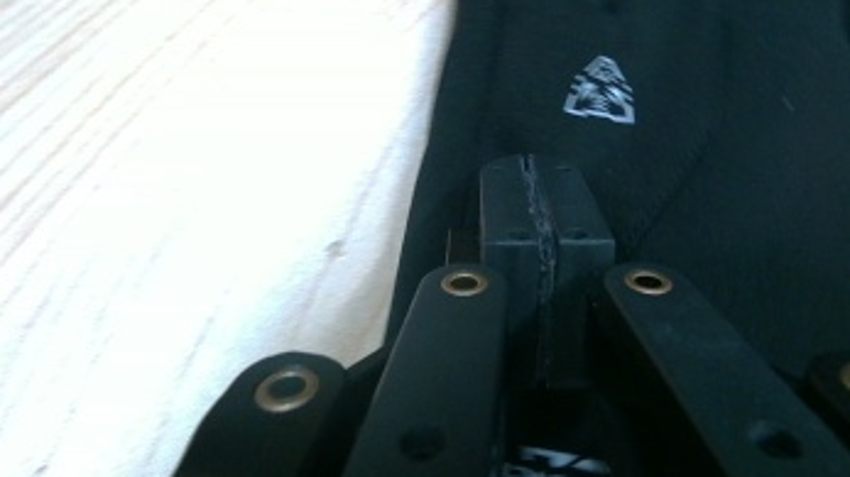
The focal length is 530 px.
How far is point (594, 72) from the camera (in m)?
0.125
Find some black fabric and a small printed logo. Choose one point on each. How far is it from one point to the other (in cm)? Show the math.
Black fabric: pixel (704, 72), depth ≈ 13.4 cm
Small printed logo: pixel (603, 91), depth ≈ 12.3 cm
Offset in the image plane ≈ 2.9 cm
Depth offset = 13.4 − 12.3 = 1.1 cm
Total distance = √(offset in the image plane² + depth offset²) = √(2.9² + 1.1²) = 3.1 cm
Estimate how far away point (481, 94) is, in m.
0.119
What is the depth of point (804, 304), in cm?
11.1
